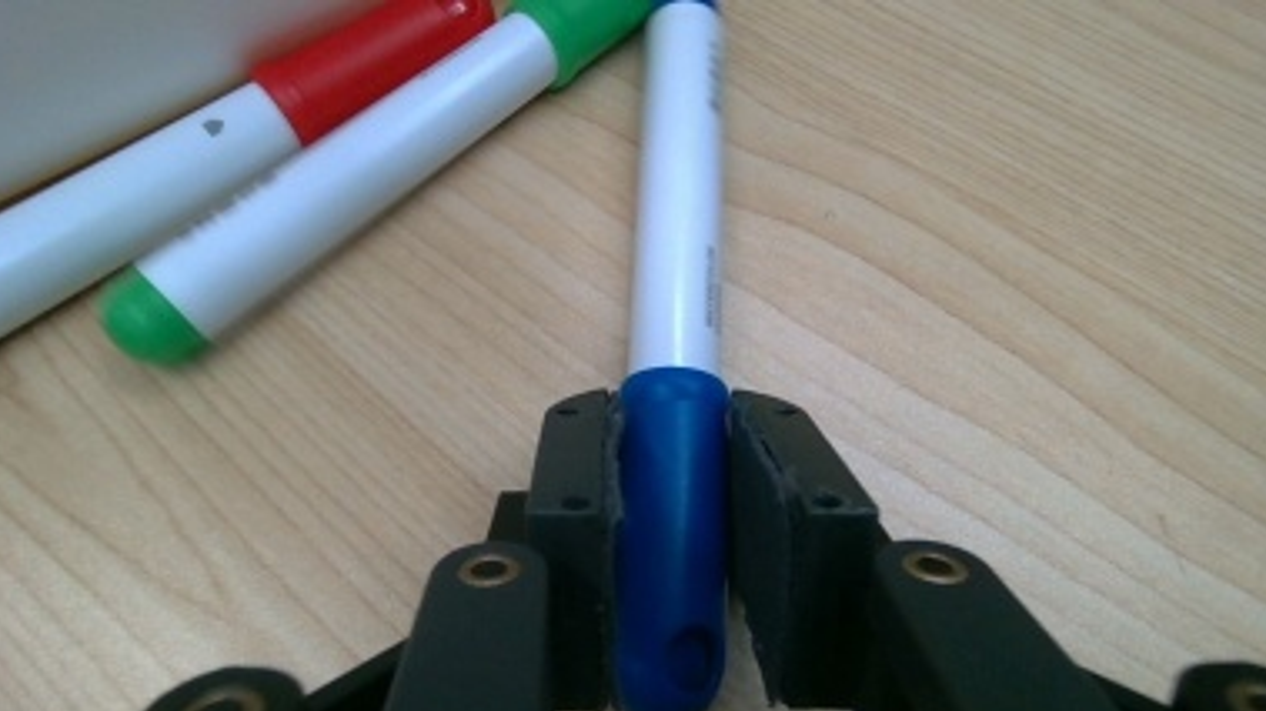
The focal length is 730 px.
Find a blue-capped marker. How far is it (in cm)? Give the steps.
Position in the image: (673, 455)
Edge pixels: (629, 362), (716, 364)
Size in pixels = sqrt((716 - 629)^2 + (364 - 362)^2) = 87 px
Real size: about 1.1 cm
Distance = focal length * real size / size in pixels = 730 * 1.1 / 87 = 9.2 cm
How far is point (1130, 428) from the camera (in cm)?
12.3
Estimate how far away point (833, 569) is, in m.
0.07
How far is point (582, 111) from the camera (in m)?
0.14
